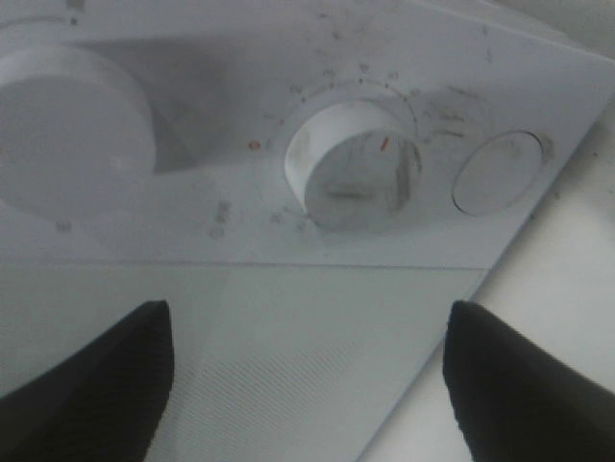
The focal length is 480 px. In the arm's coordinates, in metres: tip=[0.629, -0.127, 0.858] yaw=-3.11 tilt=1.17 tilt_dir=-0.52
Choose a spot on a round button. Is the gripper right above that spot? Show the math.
Round button: at (500, 171)
Where the gripper would land: (610, 320)
Offset right in the image ≈ -0.007 m
Offset up in the image ≈ 0.052 m
Image right, in the arm's axes = (cos(yaw), sin(yaw)) = (cos(-3.11), sin(-3.11)) = (-1.000, -0.032)
Image up, in the arm's axes = (-sin(yaw), cos(yaw)) = (0.032, -1.000)
Move = offset right * image right + offset up * image up = -0.007 * (-1.000, -0.032) + 0.052 * (0.032, -1.000) = (0.009, -0.052) m
Target = tip + move = (0.629, -0.127) + (0.009, -0.052) = (0.638, -0.179) m
Length of the move = sqrt(0.009^2 + (-0.052)^2) = 0.053 m
Lined up (within 0.02 m)? 0.053 >= 0.02, so no
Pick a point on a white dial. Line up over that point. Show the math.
White dial: at (354, 166)
Where the gripper would land: (610, 320)
Offset right in the image ≈ 0.004 m
Offset up in the image ≈ 0.044 m
Image right, in the arm's axes = (cos(yaw), sin(yaw)) = (cos(-3.11), sin(-3.11)) = (-1.000, -0.032)
Image up, in the arm's axes = (-sin(yaw), cos(yaw)) = (0.032, -1.000)
Move = offset right * image right + offset up * image up = 0.004 * (-1.000, -0.032) + 0.044 * (0.032, -1.000) = (-0.003, -0.044) m
Target = tip + move = (0.629, -0.127) + (-0.003, -0.044) = (0.626, -0.171) m
Length of the move = sqrt((-0.003)^2 + (-0.044)^2) = 0.044 m
Lined up to begin with (within 0.02 m)? 0.044 >= 0.02, so no
